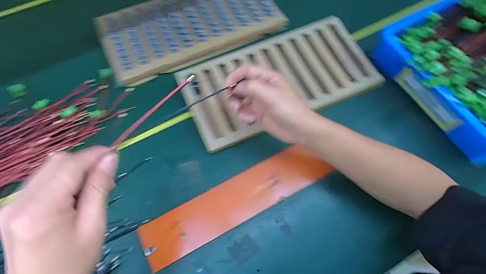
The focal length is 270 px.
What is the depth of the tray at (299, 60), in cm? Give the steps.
Endpoints: (193, 118), (361, 49)
Actual size: about 35.2 cm
Size in the image = sqrt((361 - 193)^2 + (118 - 49)^2) = 182 px
Depth = focal length * actual size / size in the image = 270 * 35.2 / 182 = 52.2 cm
